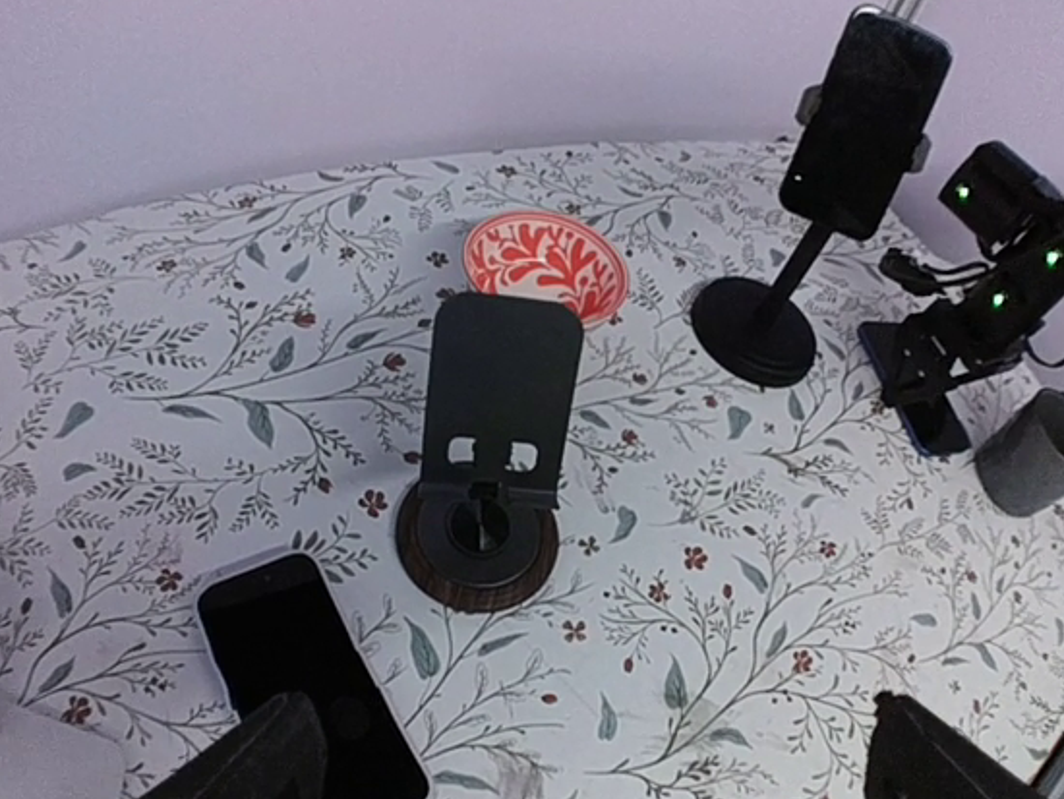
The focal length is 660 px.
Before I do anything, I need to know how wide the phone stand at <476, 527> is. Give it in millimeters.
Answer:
Approximately 65 mm.
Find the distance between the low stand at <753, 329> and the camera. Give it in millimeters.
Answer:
Approximately 525 mm.
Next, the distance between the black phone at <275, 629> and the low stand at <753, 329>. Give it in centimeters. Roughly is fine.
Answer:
Approximately 41 cm.
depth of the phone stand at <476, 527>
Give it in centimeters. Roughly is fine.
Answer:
Approximately 36 cm.
